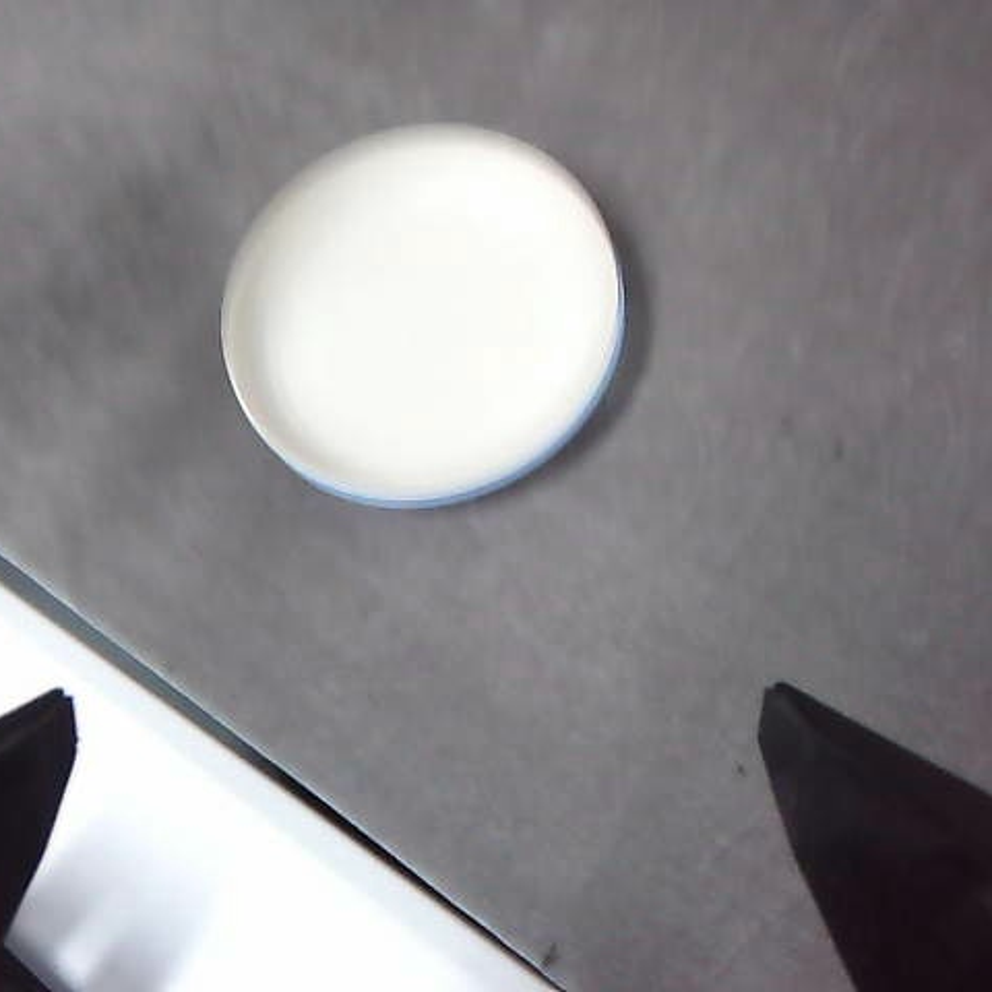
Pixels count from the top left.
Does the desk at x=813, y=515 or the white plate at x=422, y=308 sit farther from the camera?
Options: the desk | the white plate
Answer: the white plate
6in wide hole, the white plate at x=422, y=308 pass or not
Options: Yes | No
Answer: No
